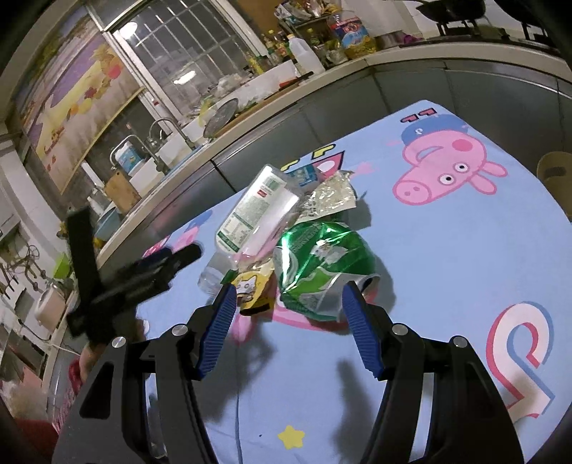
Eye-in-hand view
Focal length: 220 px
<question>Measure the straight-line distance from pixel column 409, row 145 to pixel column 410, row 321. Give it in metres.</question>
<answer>approx 0.271 meters</answer>
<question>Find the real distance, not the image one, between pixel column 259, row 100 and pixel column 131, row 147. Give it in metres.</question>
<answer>The distance is about 0.855 meters.</answer>
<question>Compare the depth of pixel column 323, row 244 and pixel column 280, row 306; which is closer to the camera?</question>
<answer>Closer: pixel column 323, row 244</answer>
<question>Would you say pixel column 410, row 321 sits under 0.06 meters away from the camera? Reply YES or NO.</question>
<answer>NO</answer>
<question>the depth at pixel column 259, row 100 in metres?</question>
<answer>Approximately 1.004 meters.</answer>
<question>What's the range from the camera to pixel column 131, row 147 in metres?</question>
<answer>Roughly 1.055 meters from the viewpoint.</answer>
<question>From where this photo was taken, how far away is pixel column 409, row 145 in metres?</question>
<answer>Close to 0.293 meters.</answer>
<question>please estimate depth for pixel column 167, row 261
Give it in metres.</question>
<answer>Roughly 0.183 meters from the viewpoint.</answer>
